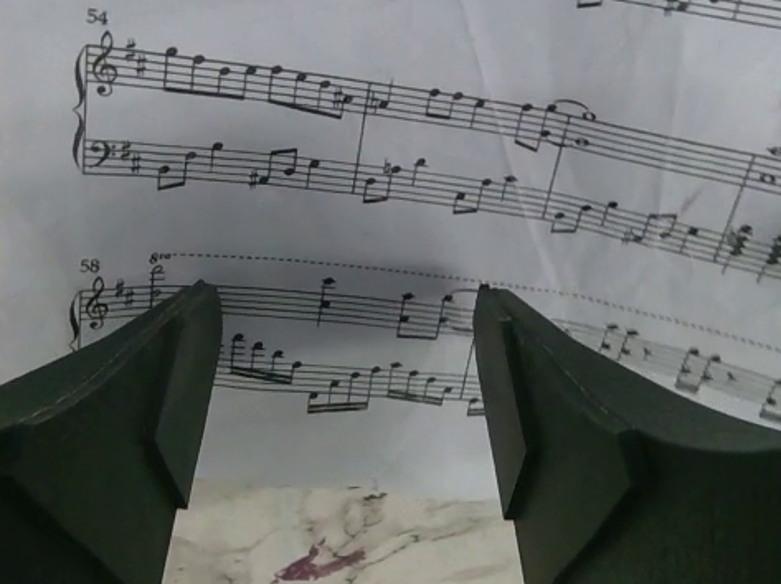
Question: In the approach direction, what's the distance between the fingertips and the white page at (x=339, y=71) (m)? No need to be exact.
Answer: 0.04

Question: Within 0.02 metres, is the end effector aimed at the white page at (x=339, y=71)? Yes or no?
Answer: no

